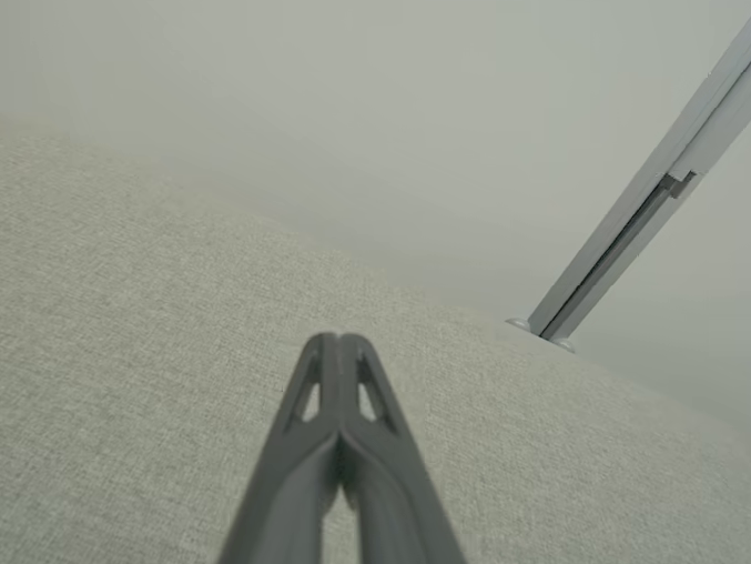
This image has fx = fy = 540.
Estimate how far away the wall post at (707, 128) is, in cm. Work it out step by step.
Actual span ≈ 7.1 cm
Endpoints: (683, 109), (730, 145)
Span in the image = sqrt((730 - 683)^2 + (145 - 109)^2) = 59 px
Distance = focal length * actual span / span in the image = 540 * 7.1 / 59 = 65.0 cm
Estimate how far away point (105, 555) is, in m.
0.182
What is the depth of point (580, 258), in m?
0.722
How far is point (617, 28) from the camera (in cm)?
58.1
